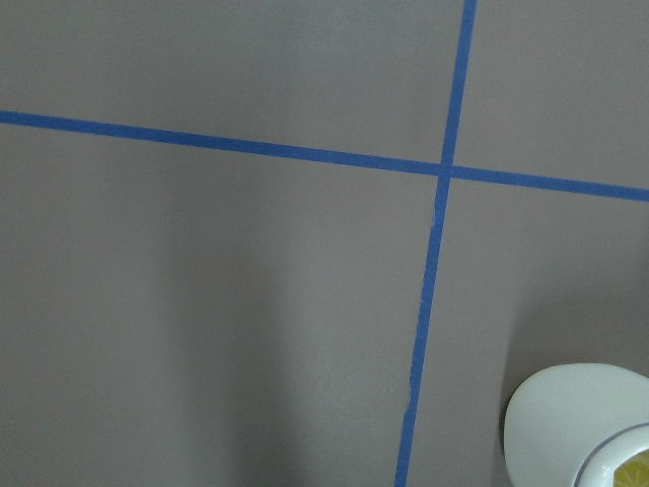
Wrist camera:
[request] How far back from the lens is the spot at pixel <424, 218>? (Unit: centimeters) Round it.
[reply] 39
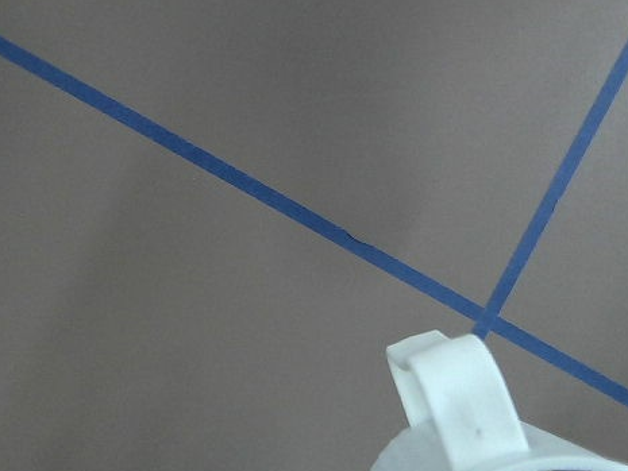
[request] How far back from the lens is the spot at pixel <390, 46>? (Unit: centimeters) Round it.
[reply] 39
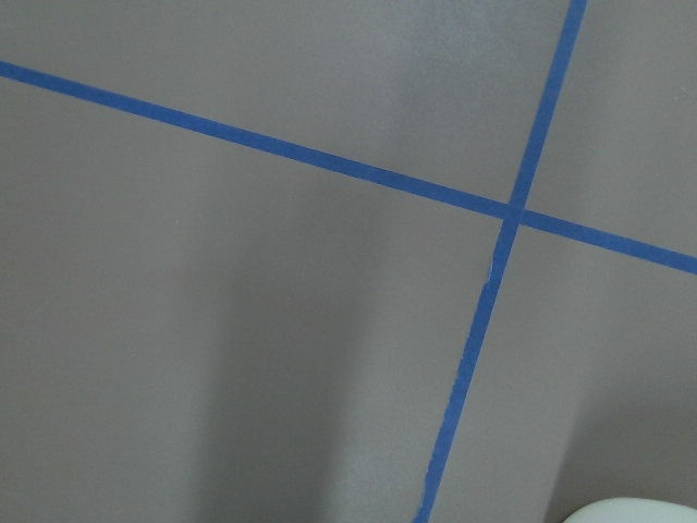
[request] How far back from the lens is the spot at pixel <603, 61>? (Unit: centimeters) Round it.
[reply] 32
